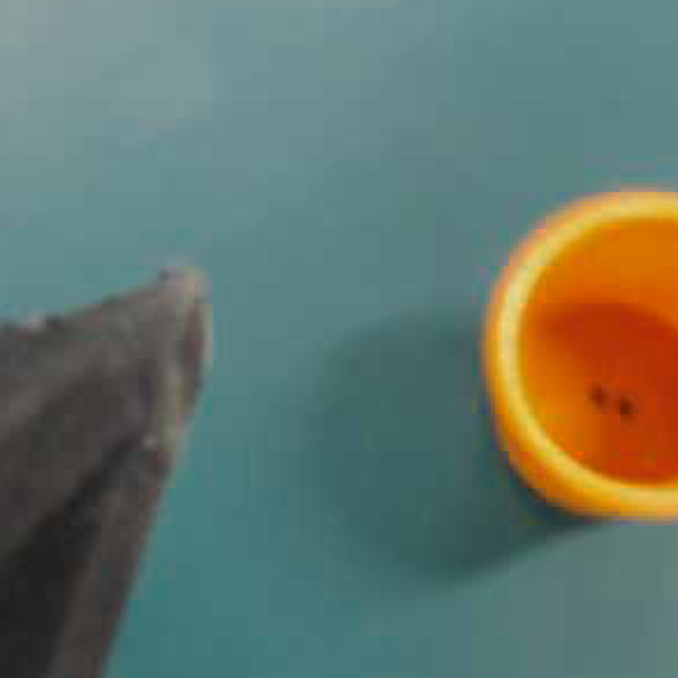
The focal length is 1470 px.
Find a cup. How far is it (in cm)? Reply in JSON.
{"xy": [618, 362], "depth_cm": 31.5}
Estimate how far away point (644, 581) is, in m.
0.315
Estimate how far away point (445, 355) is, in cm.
33.0
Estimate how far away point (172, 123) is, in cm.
34.9
